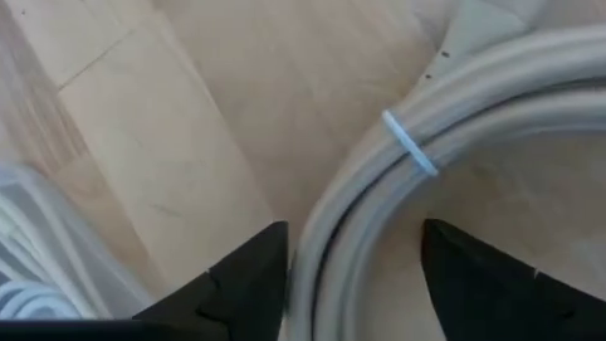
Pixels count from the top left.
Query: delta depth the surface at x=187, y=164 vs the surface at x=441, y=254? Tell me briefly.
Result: Something like 1.3 inches.
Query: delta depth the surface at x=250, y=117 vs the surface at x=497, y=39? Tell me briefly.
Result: Something like 0.9 inches.
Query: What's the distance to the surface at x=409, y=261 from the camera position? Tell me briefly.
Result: Around 4.2 inches.
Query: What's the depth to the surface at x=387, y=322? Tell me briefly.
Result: It's 4.4 inches away.
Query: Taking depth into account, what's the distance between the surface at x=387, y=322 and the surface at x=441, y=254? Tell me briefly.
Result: 1.2 inches or so.
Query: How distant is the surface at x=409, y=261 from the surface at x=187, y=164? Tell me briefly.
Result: Just about 2.7 inches.
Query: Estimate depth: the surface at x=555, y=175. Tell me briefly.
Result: The depth is 3.6 inches.
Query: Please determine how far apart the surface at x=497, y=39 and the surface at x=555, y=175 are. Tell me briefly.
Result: Estimated: 1.4 inches.
